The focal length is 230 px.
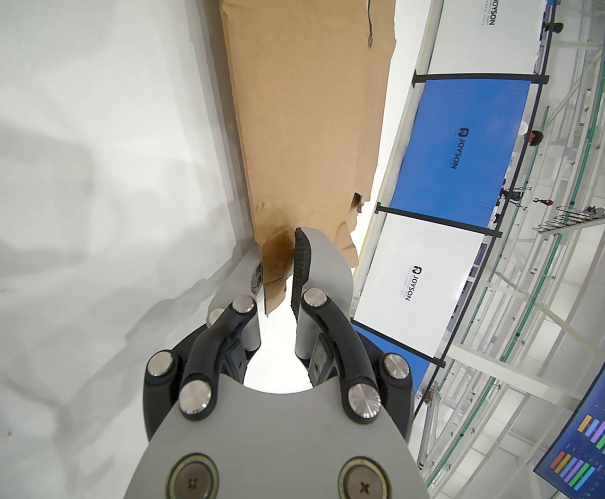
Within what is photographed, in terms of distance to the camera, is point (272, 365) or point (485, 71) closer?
point (272, 365)

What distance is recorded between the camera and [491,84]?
1.927 metres

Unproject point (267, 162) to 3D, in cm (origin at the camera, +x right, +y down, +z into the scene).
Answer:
(-1.2, -3.7, 10.1)

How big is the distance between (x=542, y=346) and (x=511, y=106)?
387.2 centimetres

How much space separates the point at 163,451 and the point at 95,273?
6.2cm

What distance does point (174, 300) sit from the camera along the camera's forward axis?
10.8 cm

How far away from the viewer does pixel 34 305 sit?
0.068 metres

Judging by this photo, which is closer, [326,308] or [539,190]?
[326,308]

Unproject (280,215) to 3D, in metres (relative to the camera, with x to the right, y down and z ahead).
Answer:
(-0.007, -0.016, 0.120)

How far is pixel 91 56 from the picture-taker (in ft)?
0.201

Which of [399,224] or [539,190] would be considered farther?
[539,190]

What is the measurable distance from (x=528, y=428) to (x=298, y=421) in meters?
5.765

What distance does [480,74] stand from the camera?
1.963 meters

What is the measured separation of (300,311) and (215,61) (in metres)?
0.106

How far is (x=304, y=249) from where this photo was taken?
0.110 m

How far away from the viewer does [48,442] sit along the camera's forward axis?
3.11 inches

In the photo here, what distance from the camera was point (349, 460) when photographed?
0.051 meters
